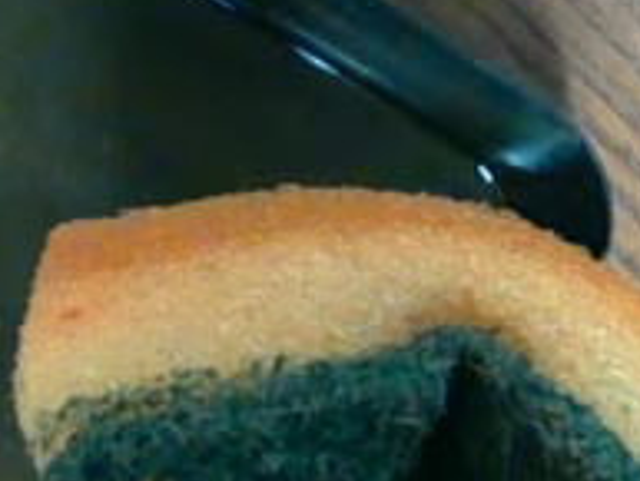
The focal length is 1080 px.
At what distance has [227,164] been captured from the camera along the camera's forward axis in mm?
249

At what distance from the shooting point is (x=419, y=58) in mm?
239

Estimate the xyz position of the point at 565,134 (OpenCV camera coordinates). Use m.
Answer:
(0.054, -0.023, 0.235)

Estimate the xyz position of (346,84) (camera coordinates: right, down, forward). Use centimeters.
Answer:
(0.7, -3.6, 25.6)

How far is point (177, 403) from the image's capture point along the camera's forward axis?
62mm

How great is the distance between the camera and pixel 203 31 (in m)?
0.25

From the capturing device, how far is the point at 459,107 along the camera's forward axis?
9.88 inches

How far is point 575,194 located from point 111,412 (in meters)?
0.20

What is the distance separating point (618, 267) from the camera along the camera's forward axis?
0.930ft

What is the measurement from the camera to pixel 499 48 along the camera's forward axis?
0.895ft

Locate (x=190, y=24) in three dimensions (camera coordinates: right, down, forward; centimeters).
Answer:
(-2.8, -4.7, 24.7)

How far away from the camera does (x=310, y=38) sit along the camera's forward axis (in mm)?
251

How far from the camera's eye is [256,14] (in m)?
0.25
